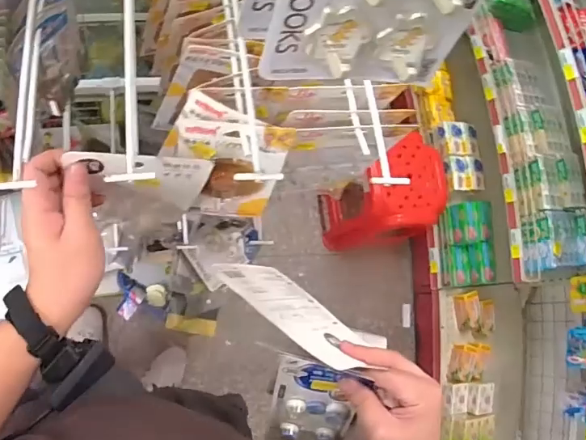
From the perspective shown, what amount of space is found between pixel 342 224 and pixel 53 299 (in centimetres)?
128.6

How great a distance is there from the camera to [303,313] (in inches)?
18.89

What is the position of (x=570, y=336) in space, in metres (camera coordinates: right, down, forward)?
(0.812, 0.293, 1.230)

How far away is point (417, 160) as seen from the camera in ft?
4.817

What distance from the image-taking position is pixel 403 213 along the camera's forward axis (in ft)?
4.815

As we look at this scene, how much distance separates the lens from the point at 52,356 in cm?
35.2

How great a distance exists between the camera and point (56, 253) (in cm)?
35.1

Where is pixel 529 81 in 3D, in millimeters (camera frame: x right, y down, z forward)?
(711, -398, 1300)

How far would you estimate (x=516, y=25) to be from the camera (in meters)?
1.509

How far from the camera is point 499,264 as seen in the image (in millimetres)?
1614

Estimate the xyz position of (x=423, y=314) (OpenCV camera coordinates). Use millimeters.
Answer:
(475, 318, 1713)

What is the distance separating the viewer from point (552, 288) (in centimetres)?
160.8

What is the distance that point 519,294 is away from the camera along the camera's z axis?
1.730 meters
